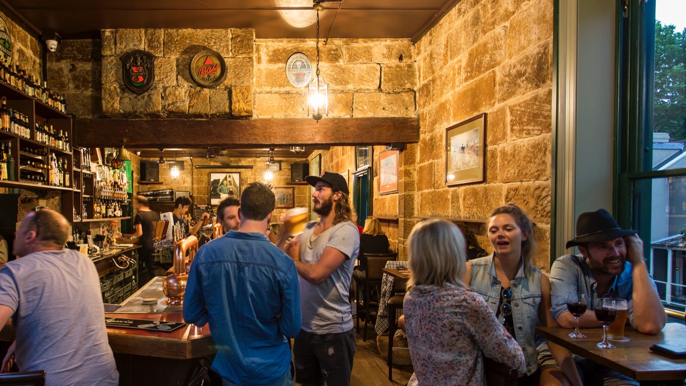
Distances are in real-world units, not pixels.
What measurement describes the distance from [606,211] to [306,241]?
1.56m

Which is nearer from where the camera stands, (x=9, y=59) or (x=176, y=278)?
(x=176, y=278)

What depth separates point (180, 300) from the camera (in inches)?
108

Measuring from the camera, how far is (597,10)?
10.9 feet

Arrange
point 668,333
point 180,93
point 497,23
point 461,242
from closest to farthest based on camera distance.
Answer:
point 461,242, point 668,333, point 497,23, point 180,93

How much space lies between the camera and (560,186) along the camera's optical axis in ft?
11.1

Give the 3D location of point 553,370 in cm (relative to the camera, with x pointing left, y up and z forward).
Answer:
(-102, -87, 237)

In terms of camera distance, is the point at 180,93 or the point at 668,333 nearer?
the point at 668,333

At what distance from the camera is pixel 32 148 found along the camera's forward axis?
4.73m

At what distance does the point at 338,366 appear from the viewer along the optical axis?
243 cm

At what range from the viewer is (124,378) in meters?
2.28

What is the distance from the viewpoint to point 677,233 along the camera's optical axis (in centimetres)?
288

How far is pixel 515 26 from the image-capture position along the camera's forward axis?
399 cm

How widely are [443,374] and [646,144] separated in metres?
2.29

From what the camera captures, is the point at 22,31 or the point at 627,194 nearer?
the point at 627,194

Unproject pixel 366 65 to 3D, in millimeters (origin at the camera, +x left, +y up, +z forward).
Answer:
(-264, 1597, 6059)

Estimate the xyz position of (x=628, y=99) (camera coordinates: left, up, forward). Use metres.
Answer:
(-1.79, 0.58, 3.25)

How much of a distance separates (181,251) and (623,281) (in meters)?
2.49

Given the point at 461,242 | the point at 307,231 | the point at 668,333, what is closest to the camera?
the point at 461,242

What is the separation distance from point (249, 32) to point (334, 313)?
13.7 ft

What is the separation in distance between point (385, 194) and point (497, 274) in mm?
4859

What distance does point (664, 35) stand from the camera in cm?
306

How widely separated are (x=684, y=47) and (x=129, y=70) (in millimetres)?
5054
